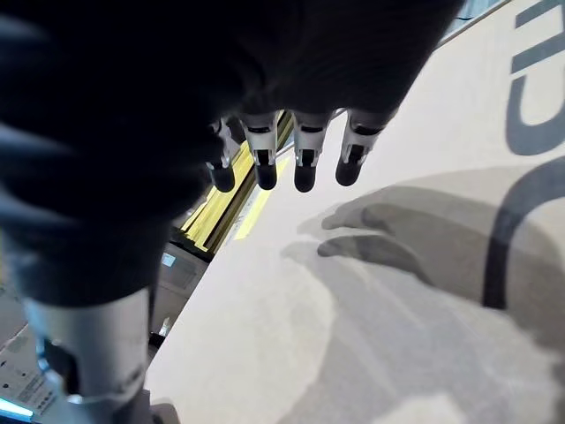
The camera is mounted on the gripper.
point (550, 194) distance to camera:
0.11m.
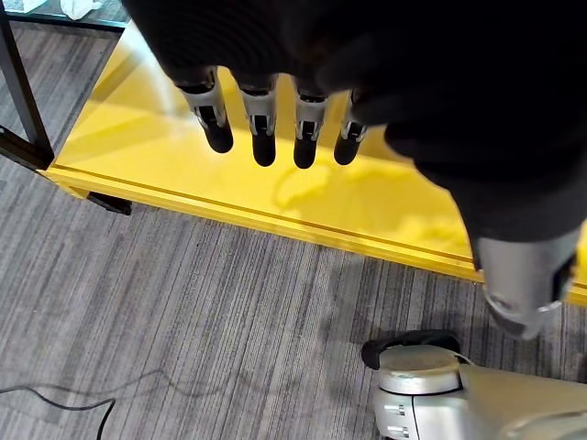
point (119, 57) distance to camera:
0.55m.
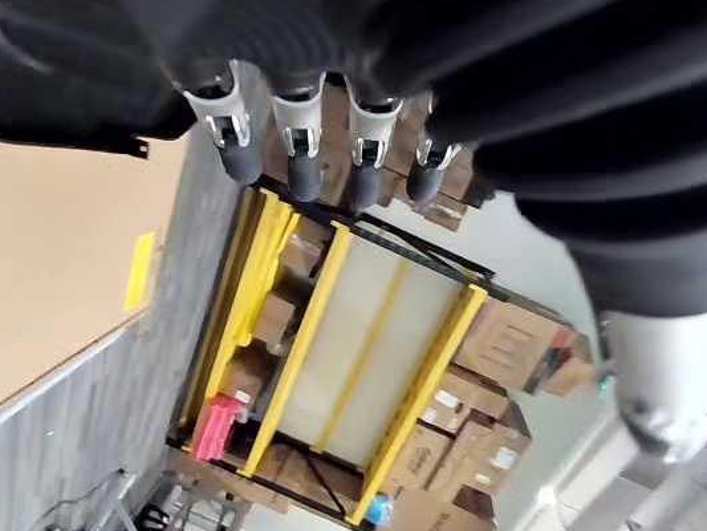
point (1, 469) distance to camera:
1.20m.
